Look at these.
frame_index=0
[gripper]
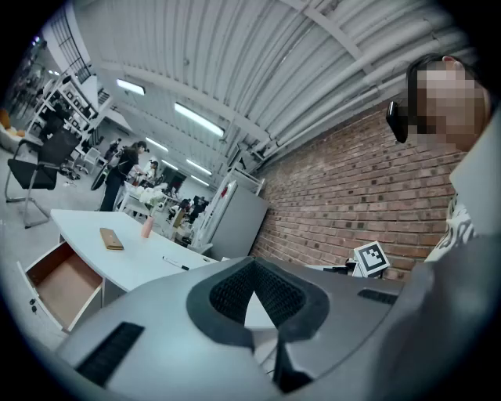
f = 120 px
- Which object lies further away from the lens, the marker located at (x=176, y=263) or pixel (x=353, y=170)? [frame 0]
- Pixel (x=353, y=170).
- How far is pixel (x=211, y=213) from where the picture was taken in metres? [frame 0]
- 1.80 m.
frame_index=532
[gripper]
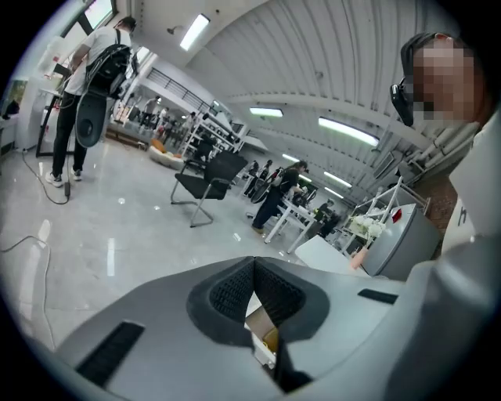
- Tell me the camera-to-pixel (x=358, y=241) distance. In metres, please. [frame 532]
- 1.75 m.
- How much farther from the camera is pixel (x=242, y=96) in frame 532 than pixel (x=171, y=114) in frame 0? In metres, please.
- 0.50 m.
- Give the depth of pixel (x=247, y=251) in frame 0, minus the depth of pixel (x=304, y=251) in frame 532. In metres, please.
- 1.02 m.
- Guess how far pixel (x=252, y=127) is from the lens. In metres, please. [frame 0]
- 2.15 m.
